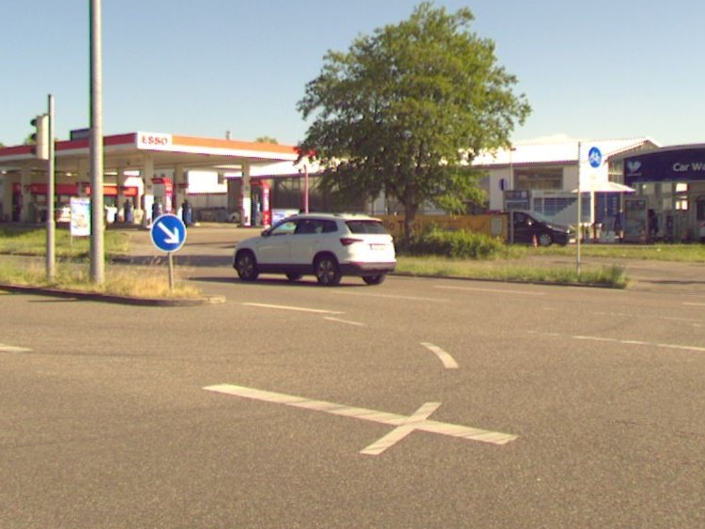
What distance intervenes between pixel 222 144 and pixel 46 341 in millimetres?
52167

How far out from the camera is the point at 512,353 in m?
9.61

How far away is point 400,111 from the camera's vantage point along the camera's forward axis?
3059cm

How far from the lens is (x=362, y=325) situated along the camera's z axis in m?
12.4

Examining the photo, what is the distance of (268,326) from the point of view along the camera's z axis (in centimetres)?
1211

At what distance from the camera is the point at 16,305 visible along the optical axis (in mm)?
15242

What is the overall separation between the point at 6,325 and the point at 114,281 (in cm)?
422

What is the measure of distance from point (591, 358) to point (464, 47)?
24002 mm

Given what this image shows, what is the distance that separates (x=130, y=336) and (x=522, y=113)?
23833 millimetres

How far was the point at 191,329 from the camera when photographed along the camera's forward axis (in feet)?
38.9

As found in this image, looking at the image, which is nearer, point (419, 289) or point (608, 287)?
point (419, 289)

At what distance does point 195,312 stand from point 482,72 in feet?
67.3

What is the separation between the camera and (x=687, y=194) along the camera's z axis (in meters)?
48.2

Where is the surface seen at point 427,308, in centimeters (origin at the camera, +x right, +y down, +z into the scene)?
(127, 71, 1591)

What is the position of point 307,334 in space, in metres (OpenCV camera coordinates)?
(-0.53, 0.80, 11.15)

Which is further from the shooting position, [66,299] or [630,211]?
[630,211]

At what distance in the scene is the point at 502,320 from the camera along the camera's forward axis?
1363 centimetres

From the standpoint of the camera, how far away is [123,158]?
6373 cm

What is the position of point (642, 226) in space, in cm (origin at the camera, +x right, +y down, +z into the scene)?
(1273, -163, 4099)

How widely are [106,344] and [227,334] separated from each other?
1442mm

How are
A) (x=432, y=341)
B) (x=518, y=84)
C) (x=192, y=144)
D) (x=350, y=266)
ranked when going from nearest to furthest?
(x=432, y=341), (x=350, y=266), (x=518, y=84), (x=192, y=144)

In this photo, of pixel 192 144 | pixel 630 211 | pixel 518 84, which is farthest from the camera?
pixel 192 144

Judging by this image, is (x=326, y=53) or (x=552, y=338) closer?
(x=552, y=338)
